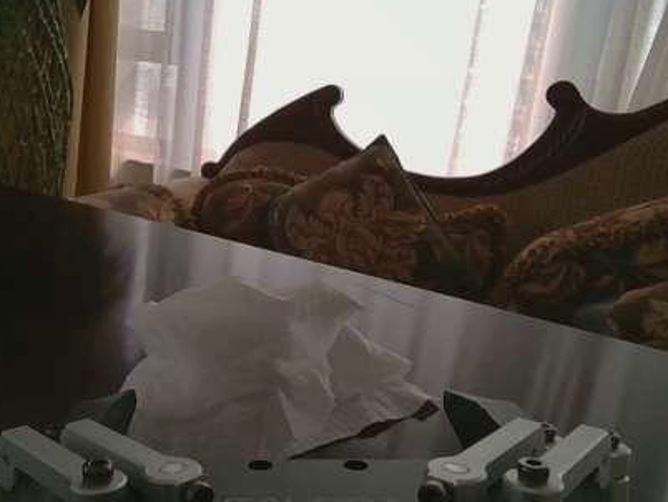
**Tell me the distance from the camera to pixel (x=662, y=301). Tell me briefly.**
In this image, the depth of pixel (x=662, y=301) is roughly 1.13m.

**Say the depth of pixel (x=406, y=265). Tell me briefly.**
Pixel (x=406, y=265) appears at a camera distance of 1.27m.

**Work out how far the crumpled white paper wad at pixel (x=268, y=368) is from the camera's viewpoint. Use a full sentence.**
In this image, the depth of the crumpled white paper wad at pixel (x=268, y=368) is roughly 0.21m.

